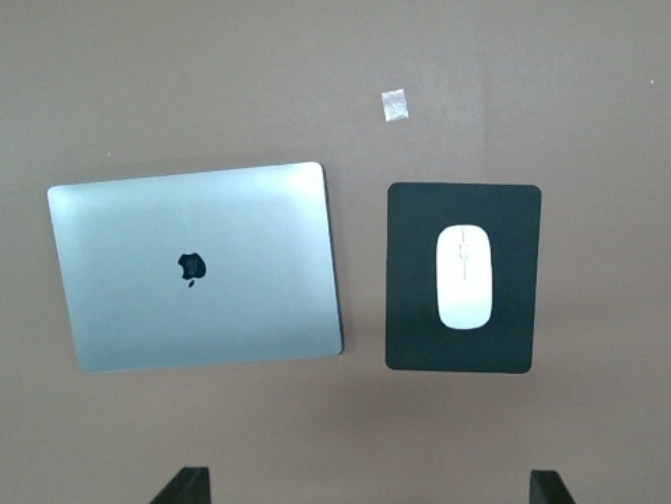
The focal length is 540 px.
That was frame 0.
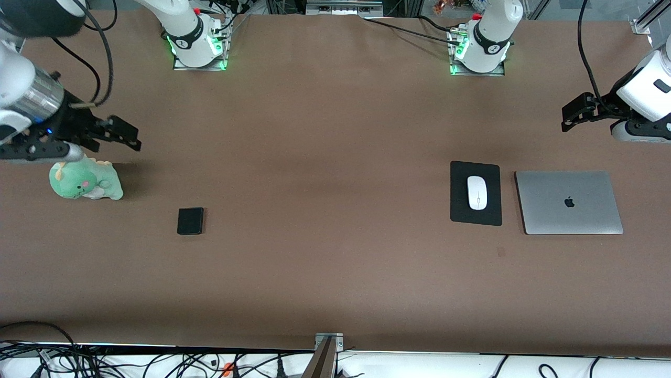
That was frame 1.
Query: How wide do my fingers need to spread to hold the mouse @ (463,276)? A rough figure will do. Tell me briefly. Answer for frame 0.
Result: Around 6 centimeters across.
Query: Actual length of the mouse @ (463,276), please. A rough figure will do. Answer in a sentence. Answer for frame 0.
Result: I'd put the mouse @ (463,276) at 11 centimeters.
